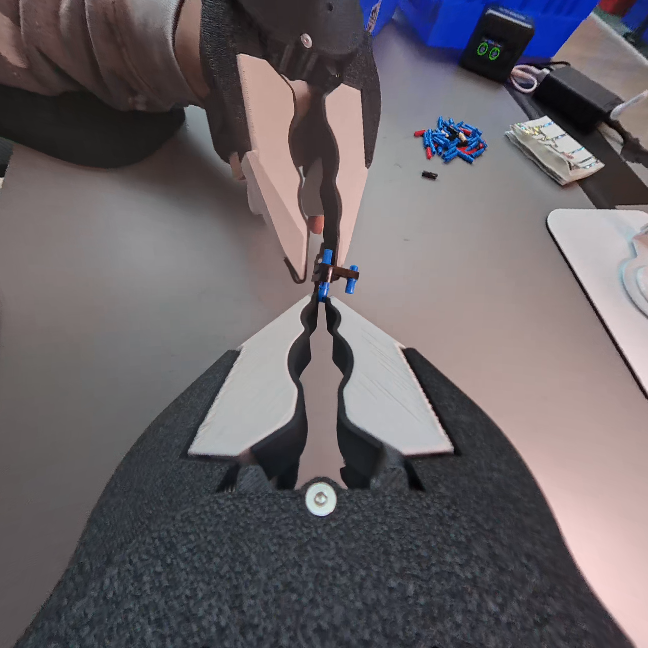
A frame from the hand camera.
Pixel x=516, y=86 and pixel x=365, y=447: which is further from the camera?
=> pixel x=516, y=86
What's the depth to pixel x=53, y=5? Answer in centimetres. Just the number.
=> 18
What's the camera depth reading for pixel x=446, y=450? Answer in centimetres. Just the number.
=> 6
